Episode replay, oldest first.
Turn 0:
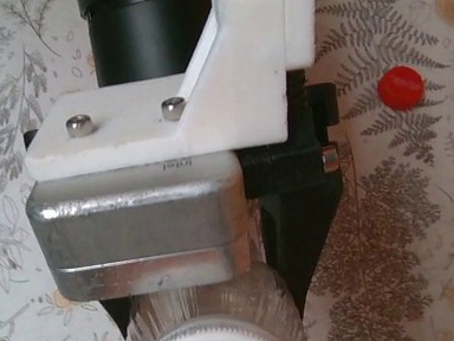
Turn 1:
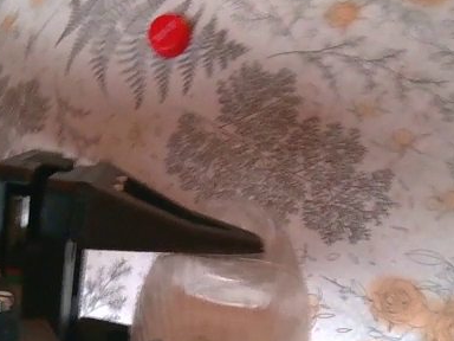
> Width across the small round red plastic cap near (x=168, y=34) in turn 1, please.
approx. 3.2 cm
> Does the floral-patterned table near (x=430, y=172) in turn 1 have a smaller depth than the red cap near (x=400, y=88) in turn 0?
yes
